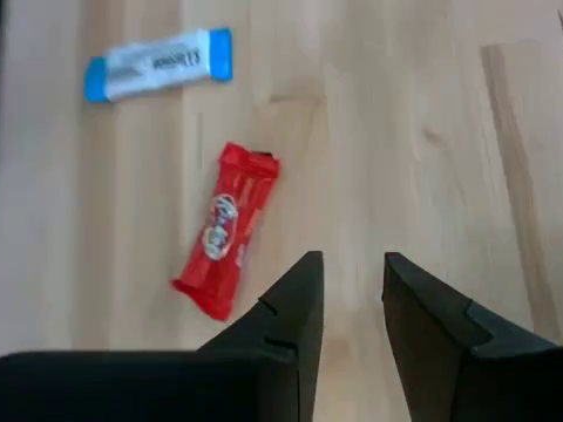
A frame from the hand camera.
Right now, the red candy at pixel (x=225, y=229) is 4 inches from the gripper tips.
